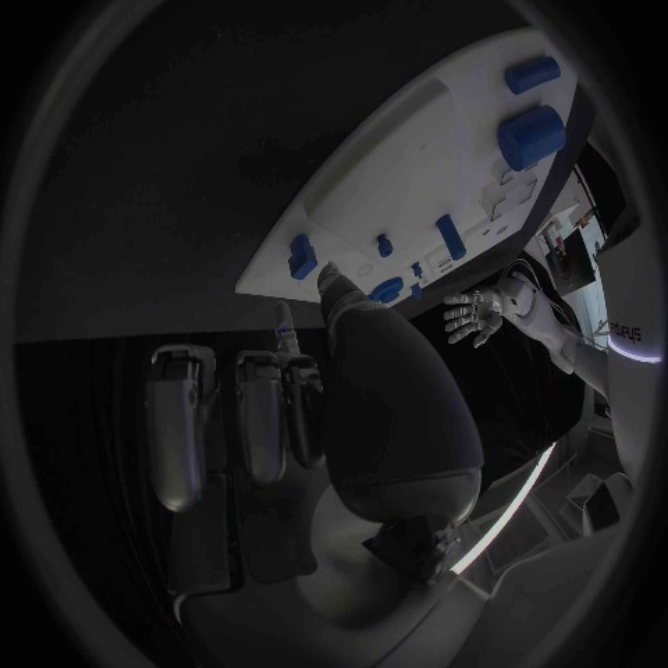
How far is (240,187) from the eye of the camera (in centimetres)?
10.1

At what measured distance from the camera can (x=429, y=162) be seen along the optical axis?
0.099 m

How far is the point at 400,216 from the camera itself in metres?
0.144

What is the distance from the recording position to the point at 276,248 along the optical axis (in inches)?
6.14

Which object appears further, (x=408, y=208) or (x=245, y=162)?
(x=408, y=208)

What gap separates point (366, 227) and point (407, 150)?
62 millimetres

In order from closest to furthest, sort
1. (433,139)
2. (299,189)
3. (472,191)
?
(433,139) → (299,189) → (472,191)

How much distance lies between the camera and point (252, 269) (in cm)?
16.9

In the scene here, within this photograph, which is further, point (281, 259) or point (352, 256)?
point (352, 256)

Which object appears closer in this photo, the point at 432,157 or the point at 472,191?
the point at 432,157

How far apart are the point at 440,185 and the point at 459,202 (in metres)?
0.047

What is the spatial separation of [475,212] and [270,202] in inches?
9.88

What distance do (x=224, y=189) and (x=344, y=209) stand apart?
0.273 feet

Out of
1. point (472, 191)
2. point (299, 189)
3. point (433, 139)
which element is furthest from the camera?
point (472, 191)

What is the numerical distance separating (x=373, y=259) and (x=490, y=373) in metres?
1.114

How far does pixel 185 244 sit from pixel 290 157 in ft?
0.318

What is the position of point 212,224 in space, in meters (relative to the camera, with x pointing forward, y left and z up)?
(0.115, 0.088, 0.066)

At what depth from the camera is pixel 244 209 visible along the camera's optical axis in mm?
117

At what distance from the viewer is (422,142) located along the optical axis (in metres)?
0.085

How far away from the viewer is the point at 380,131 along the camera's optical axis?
82 millimetres

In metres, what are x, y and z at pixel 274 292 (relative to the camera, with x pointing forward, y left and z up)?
(0.221, 0.067, 0.040)

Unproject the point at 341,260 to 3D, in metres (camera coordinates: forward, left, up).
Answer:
(0.208, -0.014, 0.067)

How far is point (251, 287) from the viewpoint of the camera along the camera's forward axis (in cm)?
19.3
